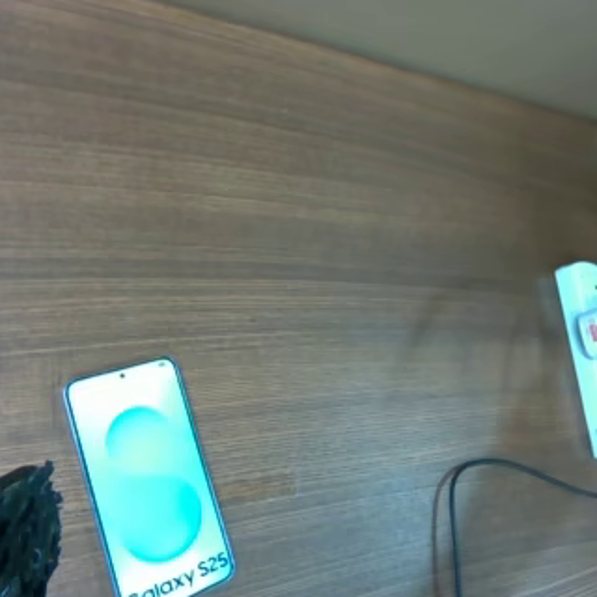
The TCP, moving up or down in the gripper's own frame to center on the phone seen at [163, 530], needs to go 9 in down.
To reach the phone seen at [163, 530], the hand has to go left.
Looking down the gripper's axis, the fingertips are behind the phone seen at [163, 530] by 7 in.
